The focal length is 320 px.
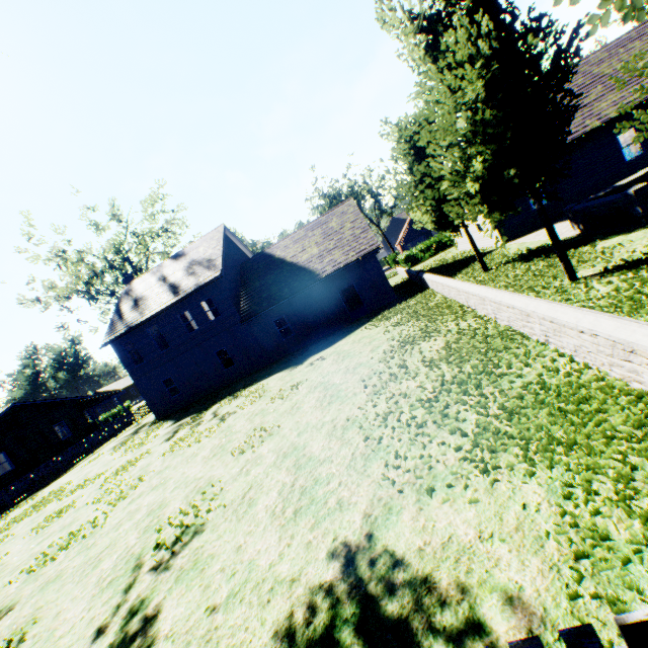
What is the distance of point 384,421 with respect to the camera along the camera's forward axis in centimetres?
627

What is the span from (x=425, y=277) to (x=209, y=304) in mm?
14815

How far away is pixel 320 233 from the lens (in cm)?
2391

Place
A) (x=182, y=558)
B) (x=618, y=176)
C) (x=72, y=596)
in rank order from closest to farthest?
(x=182, y=558), (x=72, y=596), (x=618, y=176)

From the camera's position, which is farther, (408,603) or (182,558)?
(182,558)

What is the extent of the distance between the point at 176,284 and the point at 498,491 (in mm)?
24737

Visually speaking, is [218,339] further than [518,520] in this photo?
Yes

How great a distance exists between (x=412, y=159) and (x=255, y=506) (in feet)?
45.8

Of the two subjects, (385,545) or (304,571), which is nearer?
(385,545)

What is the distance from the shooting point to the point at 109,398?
35.6 metres

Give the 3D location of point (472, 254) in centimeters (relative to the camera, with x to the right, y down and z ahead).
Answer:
(1009, -472, 2203)

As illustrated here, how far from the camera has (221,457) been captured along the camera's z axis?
9297 millimetres

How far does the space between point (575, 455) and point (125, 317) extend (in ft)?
92.7

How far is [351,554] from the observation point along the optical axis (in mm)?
3750

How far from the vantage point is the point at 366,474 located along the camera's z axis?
199 inches

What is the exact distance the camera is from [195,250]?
26.0m

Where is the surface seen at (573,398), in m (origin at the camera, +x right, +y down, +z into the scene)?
(3.24, 0.97, 4.21)

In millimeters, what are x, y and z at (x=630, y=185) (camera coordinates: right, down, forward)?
(11410, -5149, 12070)

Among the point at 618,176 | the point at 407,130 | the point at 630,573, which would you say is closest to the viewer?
the point at 630,573

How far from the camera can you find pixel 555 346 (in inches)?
218

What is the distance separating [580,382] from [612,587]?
2.81 metres

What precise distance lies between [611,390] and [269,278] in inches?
842

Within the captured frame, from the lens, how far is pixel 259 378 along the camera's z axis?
62.4 feet
